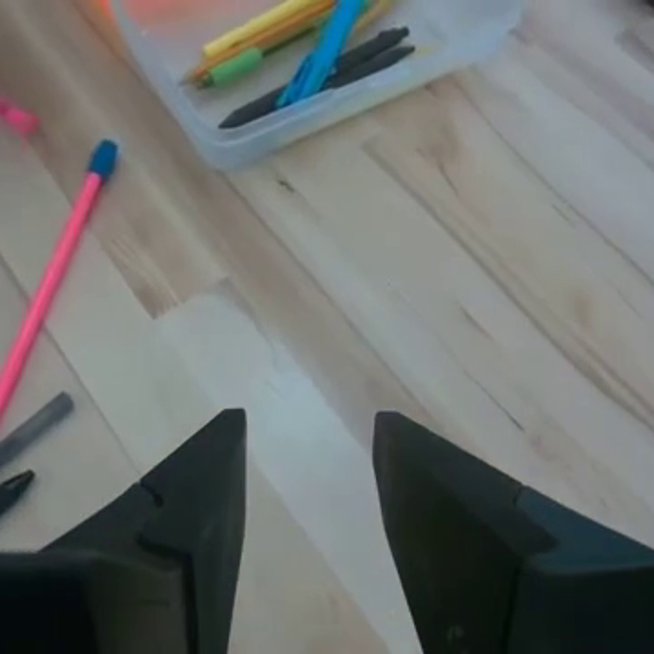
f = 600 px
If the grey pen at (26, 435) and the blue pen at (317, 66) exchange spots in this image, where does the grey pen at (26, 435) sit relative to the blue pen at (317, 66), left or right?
right
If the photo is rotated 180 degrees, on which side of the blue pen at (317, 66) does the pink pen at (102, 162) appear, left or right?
right
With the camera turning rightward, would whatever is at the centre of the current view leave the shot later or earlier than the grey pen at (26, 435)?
later
